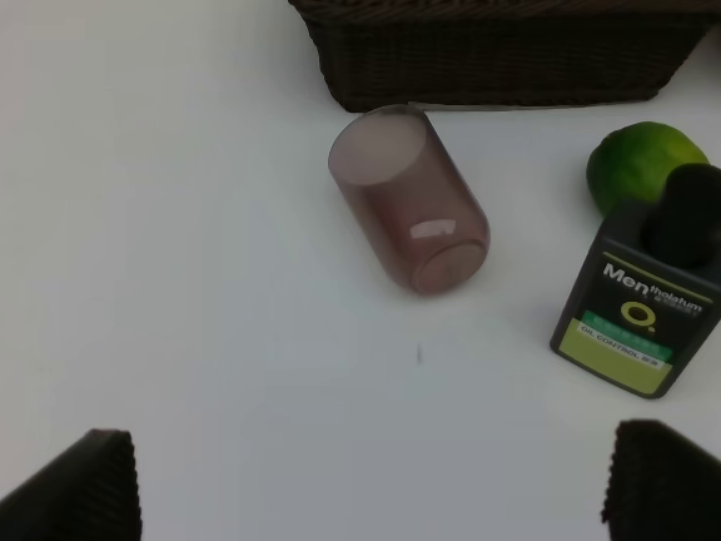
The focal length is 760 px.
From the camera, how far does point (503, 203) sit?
0.488m

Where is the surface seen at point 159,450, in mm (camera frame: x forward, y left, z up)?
(386, 102, -91)

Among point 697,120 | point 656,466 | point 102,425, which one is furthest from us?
point 697,120

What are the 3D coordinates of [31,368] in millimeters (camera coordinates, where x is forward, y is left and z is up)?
(410, 177, -53)

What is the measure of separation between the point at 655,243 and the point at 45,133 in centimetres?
39.2

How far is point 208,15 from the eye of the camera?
59.0cm

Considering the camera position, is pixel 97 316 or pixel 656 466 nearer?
pixel 656 466

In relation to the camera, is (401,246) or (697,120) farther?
(697,120)

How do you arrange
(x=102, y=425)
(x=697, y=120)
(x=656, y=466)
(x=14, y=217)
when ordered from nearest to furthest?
1. (x=656, y=466)
2. (x=102, y=425)
3. (x=14, y=217)
4. (x=697, y=120)

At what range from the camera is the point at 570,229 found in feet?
1.563

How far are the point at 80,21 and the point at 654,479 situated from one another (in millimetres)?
581

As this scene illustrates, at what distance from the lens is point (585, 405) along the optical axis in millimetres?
406

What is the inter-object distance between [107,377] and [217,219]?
0.120m

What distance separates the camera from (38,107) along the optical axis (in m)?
0.526

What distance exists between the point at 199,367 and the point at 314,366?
6.3 cm

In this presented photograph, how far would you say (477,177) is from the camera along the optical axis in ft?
1.641

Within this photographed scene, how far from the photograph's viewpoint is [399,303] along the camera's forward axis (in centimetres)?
44.1

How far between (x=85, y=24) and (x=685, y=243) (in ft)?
1.526

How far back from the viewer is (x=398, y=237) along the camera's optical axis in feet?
1.343

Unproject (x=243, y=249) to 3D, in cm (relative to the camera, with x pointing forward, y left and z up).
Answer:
(46.1, 7.1, 1.3)

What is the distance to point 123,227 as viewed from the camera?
1.534 feet

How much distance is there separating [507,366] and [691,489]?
0.325 metres

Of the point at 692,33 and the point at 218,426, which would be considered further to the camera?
the point at 692,33
